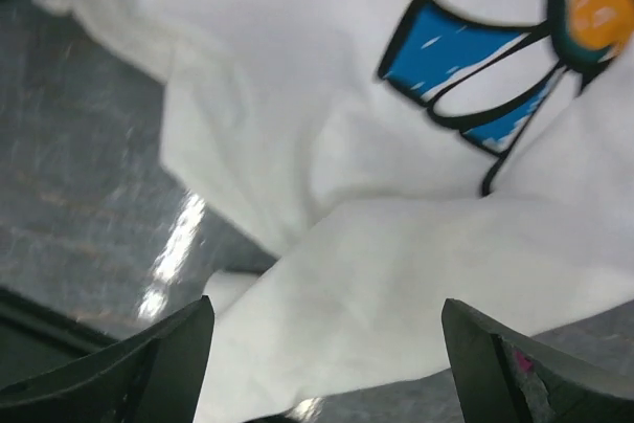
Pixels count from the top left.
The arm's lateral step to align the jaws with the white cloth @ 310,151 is 1.1 centimetres left.
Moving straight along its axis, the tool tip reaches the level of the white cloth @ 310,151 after 12.0 centimetres.
